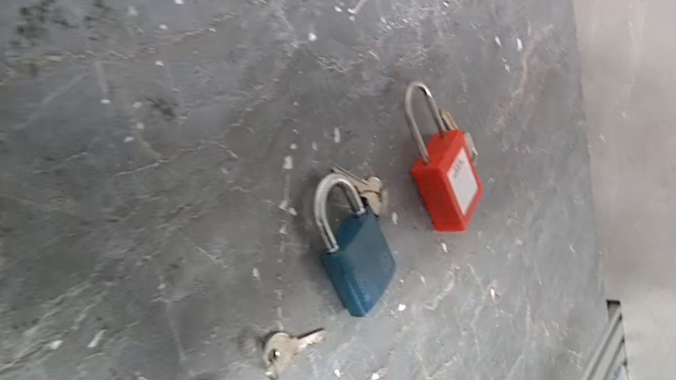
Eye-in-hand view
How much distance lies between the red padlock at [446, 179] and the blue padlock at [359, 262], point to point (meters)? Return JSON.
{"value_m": 0.086}

